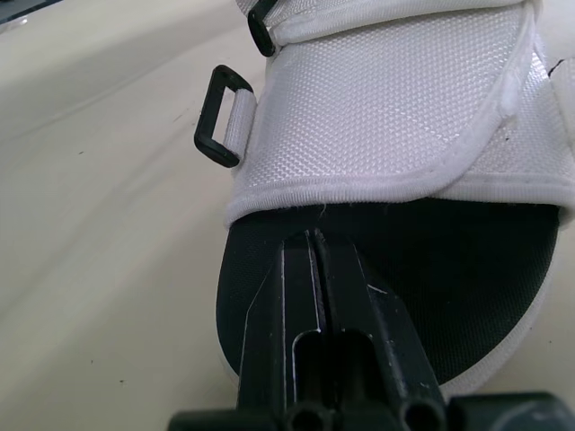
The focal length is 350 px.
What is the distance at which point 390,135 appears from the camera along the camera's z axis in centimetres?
9.3

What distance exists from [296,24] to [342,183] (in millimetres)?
59

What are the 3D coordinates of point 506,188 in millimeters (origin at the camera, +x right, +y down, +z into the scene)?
(54, -7, 85)

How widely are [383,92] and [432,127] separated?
0.061 feet

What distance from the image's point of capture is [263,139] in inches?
4.26

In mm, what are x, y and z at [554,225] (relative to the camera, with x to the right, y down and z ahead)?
(69, 3, 89)

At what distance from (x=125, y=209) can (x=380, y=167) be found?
0.126 meters

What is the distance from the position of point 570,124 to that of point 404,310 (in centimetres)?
7.4

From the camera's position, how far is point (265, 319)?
6.3 cm

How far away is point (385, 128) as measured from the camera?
94mm

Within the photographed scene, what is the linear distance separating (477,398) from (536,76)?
9.5 cm

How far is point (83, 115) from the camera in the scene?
23.3 cm

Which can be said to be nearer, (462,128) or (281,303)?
(281,303)

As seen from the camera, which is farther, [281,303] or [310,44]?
[310,44]

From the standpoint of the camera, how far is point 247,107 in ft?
0.375

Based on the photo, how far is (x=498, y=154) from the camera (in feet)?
0.288

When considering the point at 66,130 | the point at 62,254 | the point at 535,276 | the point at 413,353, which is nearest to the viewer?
the point at 413,353

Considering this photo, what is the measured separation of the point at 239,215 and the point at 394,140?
48 millimetres

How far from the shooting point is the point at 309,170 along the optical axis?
0.314 ft

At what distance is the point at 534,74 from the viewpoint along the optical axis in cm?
9.8

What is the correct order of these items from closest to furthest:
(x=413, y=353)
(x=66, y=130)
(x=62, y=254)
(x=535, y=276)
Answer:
(x=413, y=353), (x=535, y=276), (x=62, y=254), (x=66, y=130)

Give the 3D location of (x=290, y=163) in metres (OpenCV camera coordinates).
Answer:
(0.001, -0.014, 0.099)

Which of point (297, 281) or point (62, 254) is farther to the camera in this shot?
point (62, 254)
